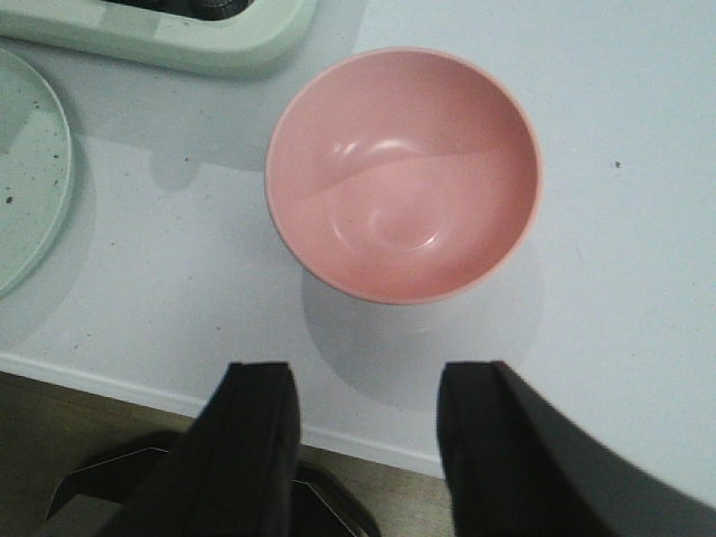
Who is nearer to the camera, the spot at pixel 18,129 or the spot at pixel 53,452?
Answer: spot at pixel 18,129
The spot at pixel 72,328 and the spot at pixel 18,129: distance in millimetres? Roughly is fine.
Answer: 132
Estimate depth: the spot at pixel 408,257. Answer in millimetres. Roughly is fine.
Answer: 306
